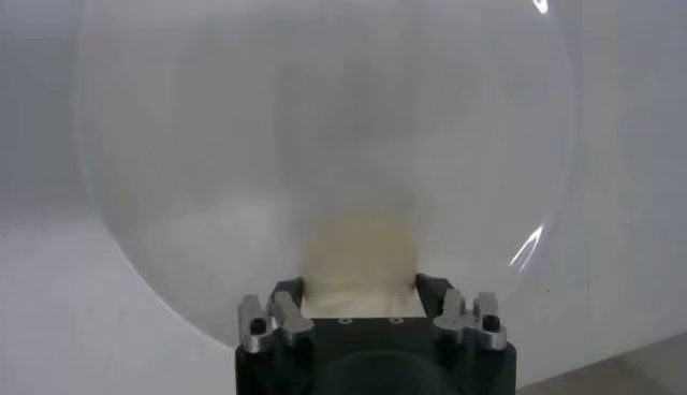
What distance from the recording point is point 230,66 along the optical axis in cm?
21.1

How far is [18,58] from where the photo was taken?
0.190m

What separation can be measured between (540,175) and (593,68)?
0.100 m

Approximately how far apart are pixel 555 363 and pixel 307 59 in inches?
12.66

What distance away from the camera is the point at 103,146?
198 mm

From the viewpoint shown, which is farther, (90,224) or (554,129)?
(554,129)

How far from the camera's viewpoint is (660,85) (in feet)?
0.978

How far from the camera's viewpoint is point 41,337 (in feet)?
0.684

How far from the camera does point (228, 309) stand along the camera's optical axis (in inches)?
9.06

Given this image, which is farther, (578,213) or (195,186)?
(578,213)

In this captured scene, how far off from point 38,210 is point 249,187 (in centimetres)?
11.7

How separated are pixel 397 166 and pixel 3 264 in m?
0.241

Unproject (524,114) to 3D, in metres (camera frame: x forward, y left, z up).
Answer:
(0.251, -0.125, 0.062)

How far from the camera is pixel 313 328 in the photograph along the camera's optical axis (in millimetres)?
155

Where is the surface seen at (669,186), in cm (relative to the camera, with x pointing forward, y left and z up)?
(31.6, -28.8, 1.4)

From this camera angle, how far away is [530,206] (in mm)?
271

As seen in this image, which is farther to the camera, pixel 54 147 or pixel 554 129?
pixel 554 129

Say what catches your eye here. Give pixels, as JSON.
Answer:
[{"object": "baozi", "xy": [357, 252]}]
